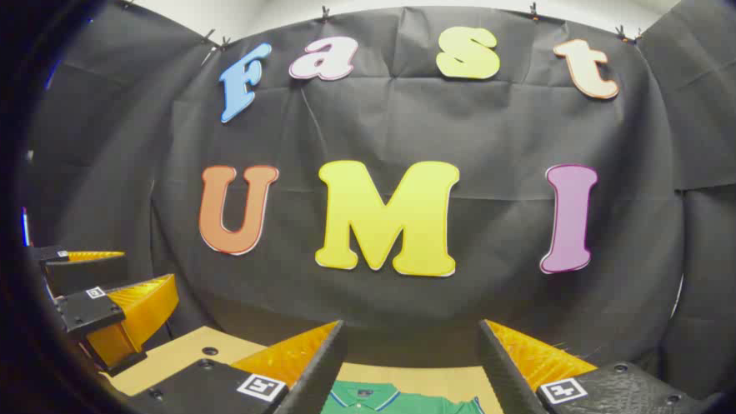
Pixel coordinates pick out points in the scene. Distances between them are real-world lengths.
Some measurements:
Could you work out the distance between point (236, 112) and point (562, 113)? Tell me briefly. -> The distance of point (236, 112) from point (562, 113) is about 108.3 centimetres.
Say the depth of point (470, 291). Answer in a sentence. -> In this image, the depth of point (470, 291) is roughly 58.2 centimetres.
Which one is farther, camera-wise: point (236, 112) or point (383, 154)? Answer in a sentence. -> From the camera's viewpoint, the farther of point (236, 112) and point (383, 154) is point (236, 112).
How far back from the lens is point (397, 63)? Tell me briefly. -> Along the camera's viewing axis, point (397, 63) is 75.1 centimetres out.
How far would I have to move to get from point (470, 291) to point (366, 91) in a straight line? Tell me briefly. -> Going straight from point (470, 291) to point (366, 91) covers 70.2 centimetres.
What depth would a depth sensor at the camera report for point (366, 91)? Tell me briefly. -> From the lens, point (366, 91) is about 74.1 centimetres away.
